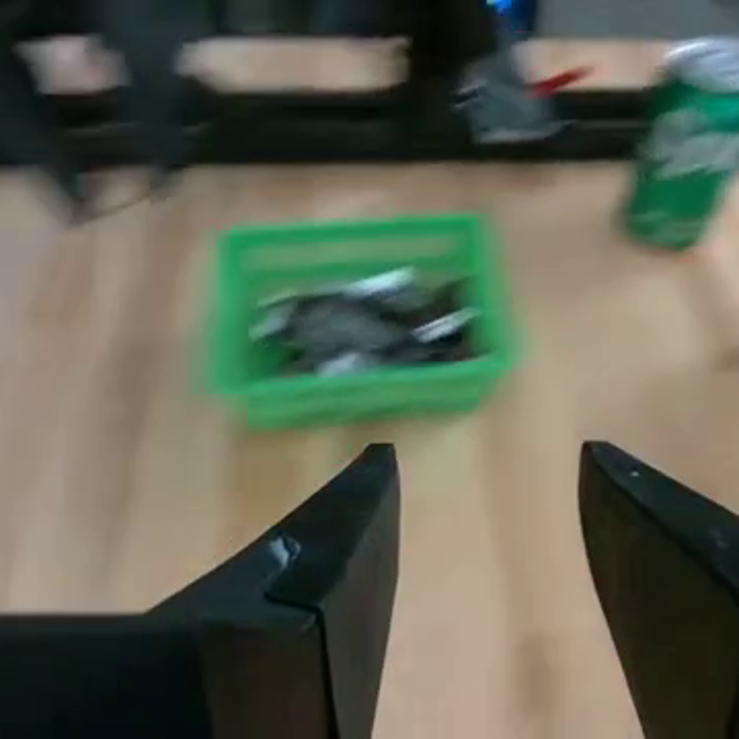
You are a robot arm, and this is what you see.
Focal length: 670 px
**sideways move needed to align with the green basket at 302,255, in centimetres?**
left: 9.0 centimetres

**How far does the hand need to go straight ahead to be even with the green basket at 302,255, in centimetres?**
28.7 centimetres

